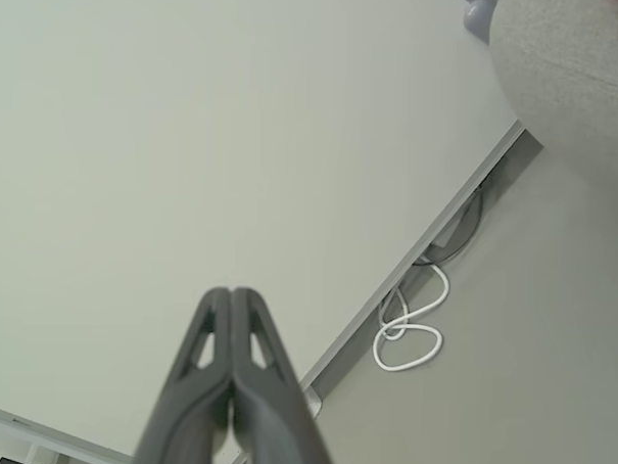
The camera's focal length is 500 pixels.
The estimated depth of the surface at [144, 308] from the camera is 80.6 centimeters.
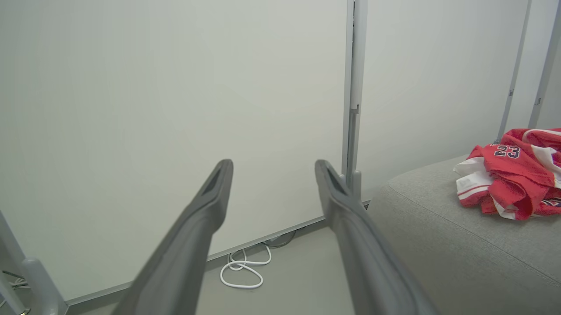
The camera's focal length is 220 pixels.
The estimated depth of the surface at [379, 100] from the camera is 80.1 centimeters.
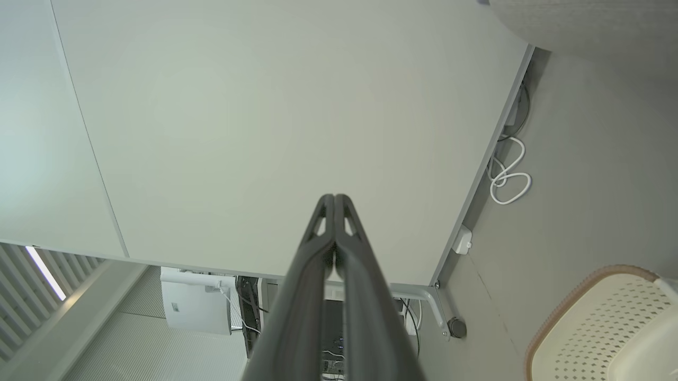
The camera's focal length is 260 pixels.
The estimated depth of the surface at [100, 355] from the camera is 211.6 centimeters.
